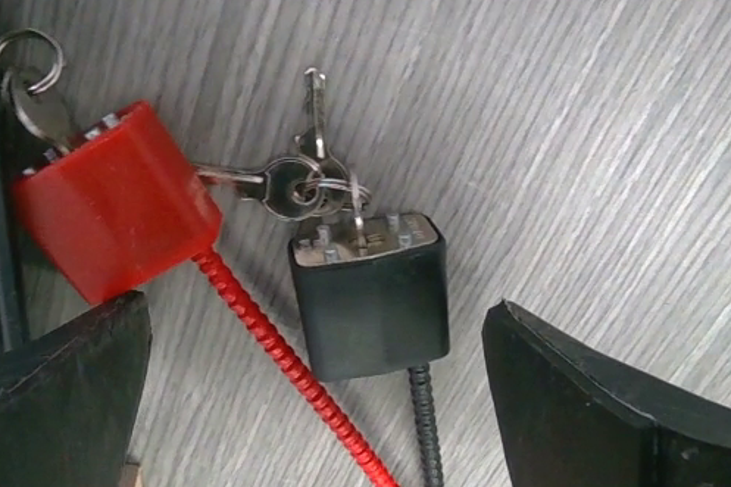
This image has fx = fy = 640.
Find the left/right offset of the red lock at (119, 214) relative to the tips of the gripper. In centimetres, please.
Left by 3.9 centimetres
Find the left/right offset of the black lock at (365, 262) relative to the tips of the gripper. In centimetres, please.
Right by 1.1 centimetres
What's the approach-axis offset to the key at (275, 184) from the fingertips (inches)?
0.7 inches
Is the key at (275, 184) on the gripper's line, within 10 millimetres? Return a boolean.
False
